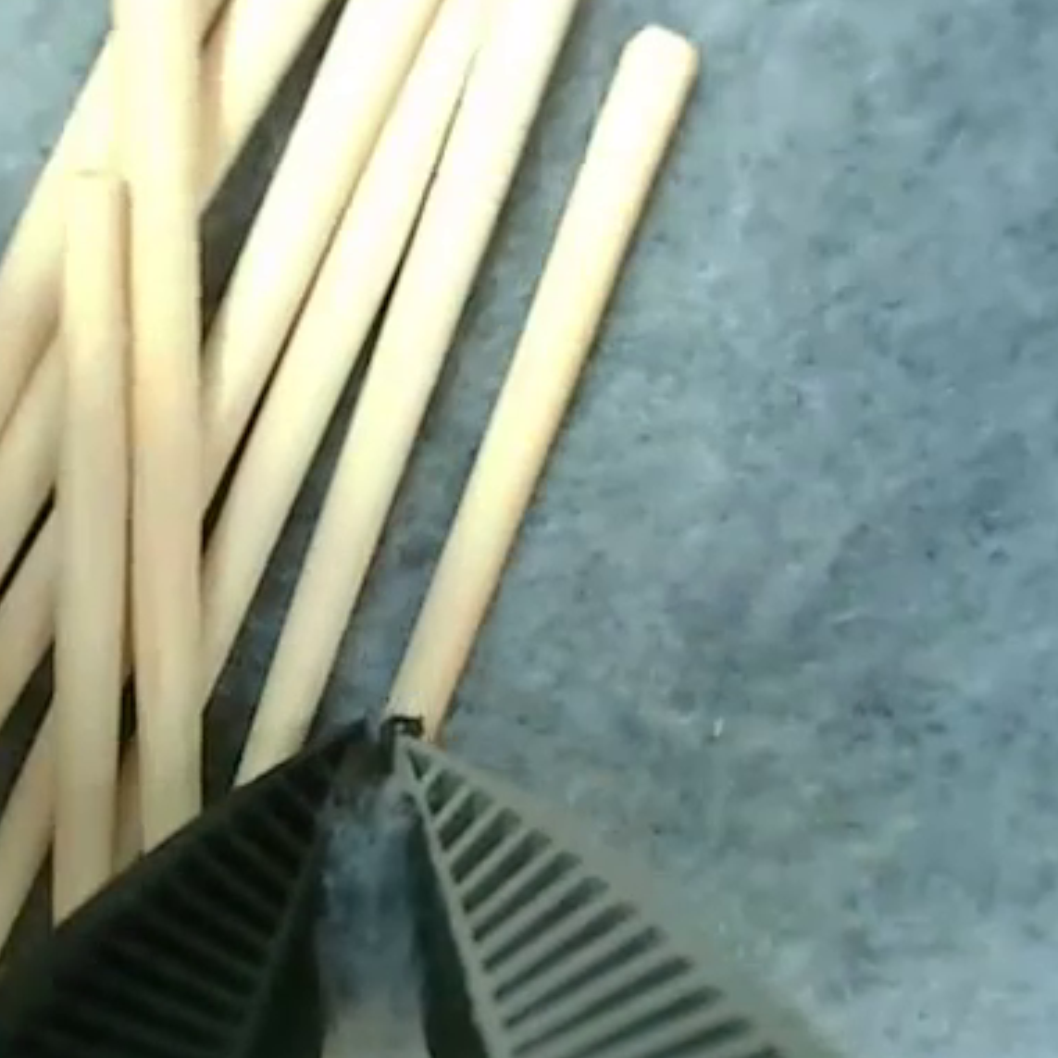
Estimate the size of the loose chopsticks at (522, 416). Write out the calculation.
Physical size ≈ 6.8 cm
Opposite edges: (408, 714), (671, 33)
Size in pixels = sqrt((671 - 408)^2 + (714 - 33)^2) = 730 px
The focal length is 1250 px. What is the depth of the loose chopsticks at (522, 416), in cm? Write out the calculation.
Depth = focal length * physical size / size in pixels = 1250 * 6.8 / 730 = 11.6 cm
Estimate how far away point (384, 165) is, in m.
0.103
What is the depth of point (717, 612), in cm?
12.5
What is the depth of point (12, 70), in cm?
9.9
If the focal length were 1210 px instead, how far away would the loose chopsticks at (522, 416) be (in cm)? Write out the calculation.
Depth = focal length * physical size / size in pixels = 1210 * 6.8 / 730 = 11.3 cm
